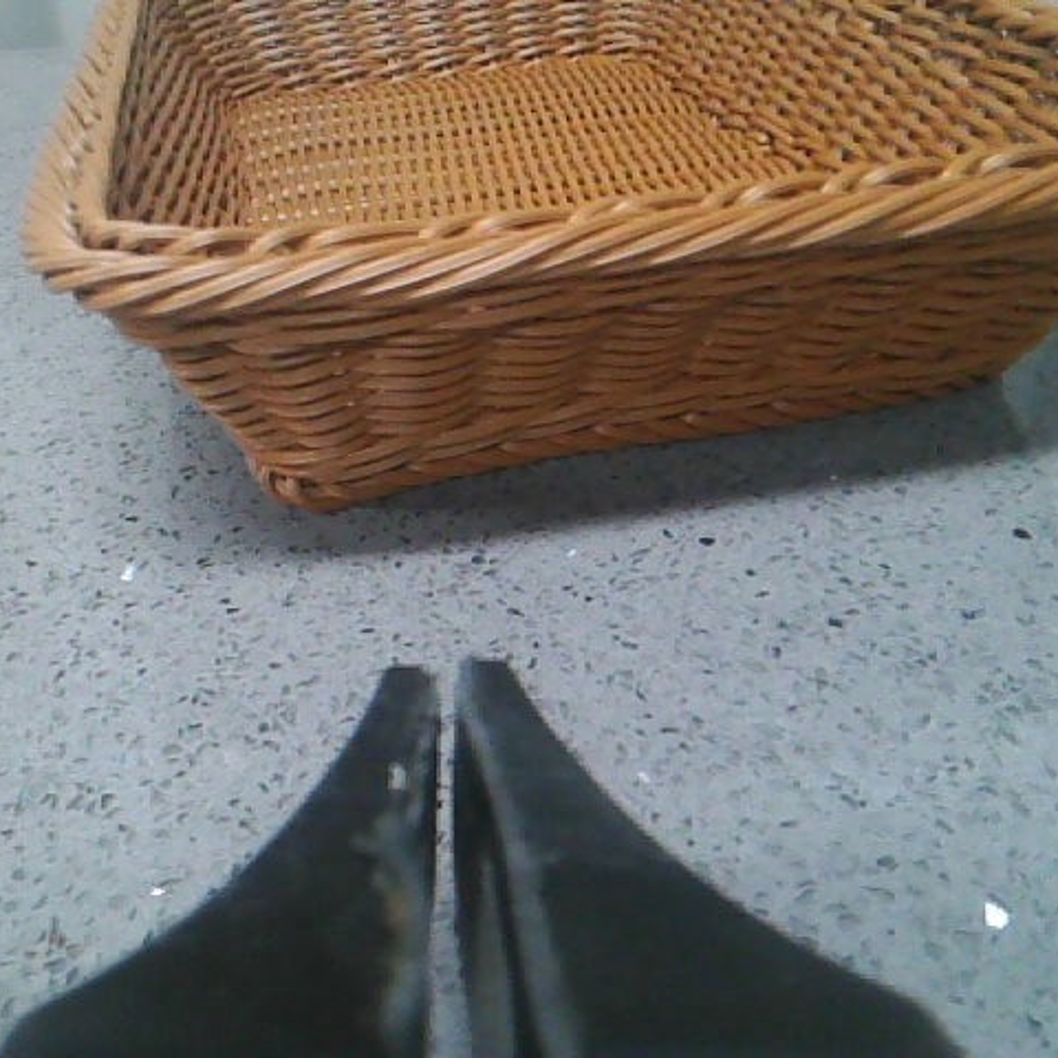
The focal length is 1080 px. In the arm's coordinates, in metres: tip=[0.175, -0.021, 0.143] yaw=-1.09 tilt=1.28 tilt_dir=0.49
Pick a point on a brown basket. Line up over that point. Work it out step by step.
Brown basket: pixel (428, 241)
Where the gripper would land: (436, 975)
Error right in the picture: about -0.001 m
Error up in the picture: about 0.084 m
Picture right, in the arm's axes = (cos(yaw), sin(yaw)) = (cos(-1.09), sin(-1.09)) = (0.462, -0.887)
Picture up, in the arm's axes = (-sin(yaw), cos(yaw)) = (0.887, 0.462)
Move = error right * picture right + error up * picture up = -0.001 * (0.462, -0.887) + 0.084 * (0.887, 0.462) = (0.074, 0.040) m
Target = tip + move = (0.175, -0.021) + (0.074, 0.040) = (0.249, 0.019) m
Distance to move = sqrt(0.074^2 + 0.040^2) = 0.084 m
Already lined up (within 0.02 m)? 0.084 >= 0.02, so no
